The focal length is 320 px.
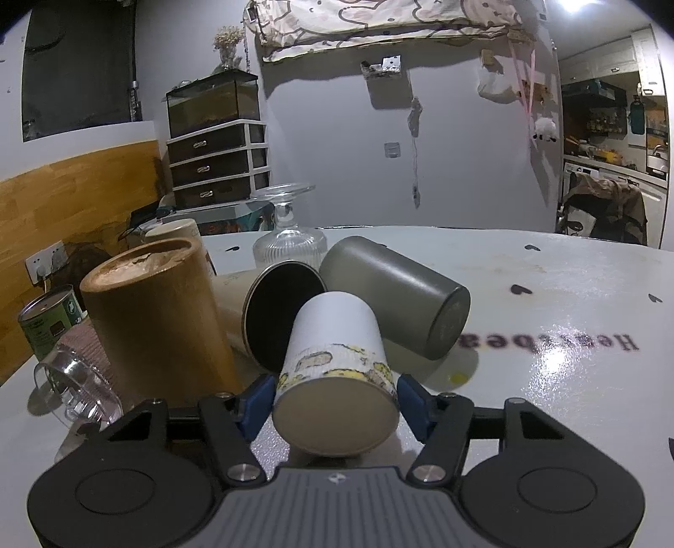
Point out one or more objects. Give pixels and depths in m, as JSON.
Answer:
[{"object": "grey tumbler", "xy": [396, 291], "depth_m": 0.220}, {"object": "white paper cup", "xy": [337, 371], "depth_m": 0.134}]

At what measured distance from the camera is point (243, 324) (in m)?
0.194

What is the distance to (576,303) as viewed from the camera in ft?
0.920

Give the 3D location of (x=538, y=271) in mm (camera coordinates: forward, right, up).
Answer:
(357, 272, 48)

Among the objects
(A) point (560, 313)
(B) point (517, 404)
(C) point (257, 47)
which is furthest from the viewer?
(C) point (257, 47)

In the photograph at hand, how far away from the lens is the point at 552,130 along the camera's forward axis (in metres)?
0.791

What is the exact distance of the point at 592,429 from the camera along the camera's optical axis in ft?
0.481

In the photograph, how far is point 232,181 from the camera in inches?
38.27

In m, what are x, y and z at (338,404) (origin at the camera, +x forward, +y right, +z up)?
(0.135, 0.001, -0.043)

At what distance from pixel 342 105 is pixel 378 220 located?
1.527 feet

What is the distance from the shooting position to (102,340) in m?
0.123

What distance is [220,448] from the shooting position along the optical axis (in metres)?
0.069

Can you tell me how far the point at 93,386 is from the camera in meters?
0.151

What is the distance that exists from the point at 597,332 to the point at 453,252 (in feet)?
0.796

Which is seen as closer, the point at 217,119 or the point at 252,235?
the point at 252,235

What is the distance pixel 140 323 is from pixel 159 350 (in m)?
0.016

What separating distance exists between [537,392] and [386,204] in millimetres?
1045

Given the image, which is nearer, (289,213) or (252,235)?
(289,213)
